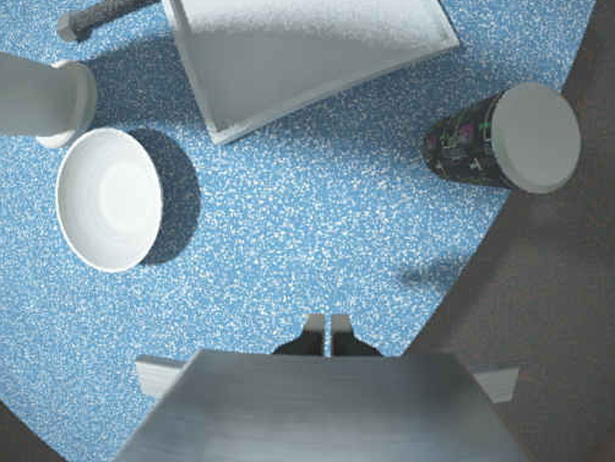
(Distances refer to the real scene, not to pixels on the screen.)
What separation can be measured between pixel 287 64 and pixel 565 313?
1.223 m

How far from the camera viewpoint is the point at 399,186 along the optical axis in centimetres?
26.2

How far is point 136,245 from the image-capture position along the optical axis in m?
0.274

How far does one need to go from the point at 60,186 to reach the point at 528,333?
1.266 metres

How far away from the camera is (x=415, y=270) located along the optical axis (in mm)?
273

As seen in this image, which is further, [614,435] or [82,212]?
[614,435]

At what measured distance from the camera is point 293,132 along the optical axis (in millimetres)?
262

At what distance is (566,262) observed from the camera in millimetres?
898

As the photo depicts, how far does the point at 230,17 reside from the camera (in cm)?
24.5

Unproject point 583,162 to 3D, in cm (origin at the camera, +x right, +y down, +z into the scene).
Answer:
(90.1, -21.8, 83.3)

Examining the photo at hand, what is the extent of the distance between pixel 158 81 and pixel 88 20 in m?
0.110

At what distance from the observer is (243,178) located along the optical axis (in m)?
0.272

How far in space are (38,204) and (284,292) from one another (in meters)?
0.293

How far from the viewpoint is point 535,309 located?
0.935 meters

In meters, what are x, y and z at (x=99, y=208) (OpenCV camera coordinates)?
(-0.199, -0.019, 0.283)
